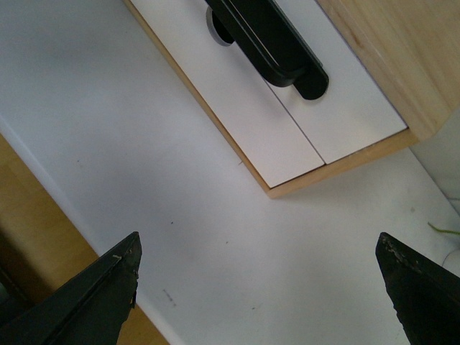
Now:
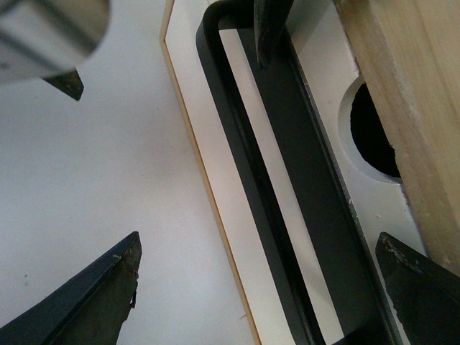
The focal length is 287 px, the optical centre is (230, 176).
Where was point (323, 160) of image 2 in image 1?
out of view
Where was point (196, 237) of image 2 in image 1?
[186, 115]
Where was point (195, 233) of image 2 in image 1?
[185, 113]
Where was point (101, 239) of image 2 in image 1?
[118, 128]
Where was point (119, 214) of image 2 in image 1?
[125, 109]
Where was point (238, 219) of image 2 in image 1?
[212, 80]
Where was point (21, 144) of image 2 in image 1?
[32, 72]
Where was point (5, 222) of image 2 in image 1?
[45, 127]
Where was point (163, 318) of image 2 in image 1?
[182, 172]
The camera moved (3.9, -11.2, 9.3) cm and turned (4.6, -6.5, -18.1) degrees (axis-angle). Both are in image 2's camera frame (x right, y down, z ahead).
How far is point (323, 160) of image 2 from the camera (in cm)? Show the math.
Same point in image 1: out of view, so can't triangulate
Depth ≈ 12.2 cm
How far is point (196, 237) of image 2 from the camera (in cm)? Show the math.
Same point in image 1: (186, 115)
Lens distortion: small
With the camera's turn undone = (186, 115) rotated by (-4.6, 6.5, 18.1) degrees = (236, 133)
Shift in y = 133 − 237 = -104 px
Pixels from centre = 133 − 176 = -43 px
Depth = (focal length × move down − pixels from centre × move ahead) ÷ shift = (287 × (-11.2) − (-43) × 9.3) ÷ (-104) = (-3214.4 − (-399.9)) ÷ (-104) = -2814.5 ÷ (-104) = 27.1 cm
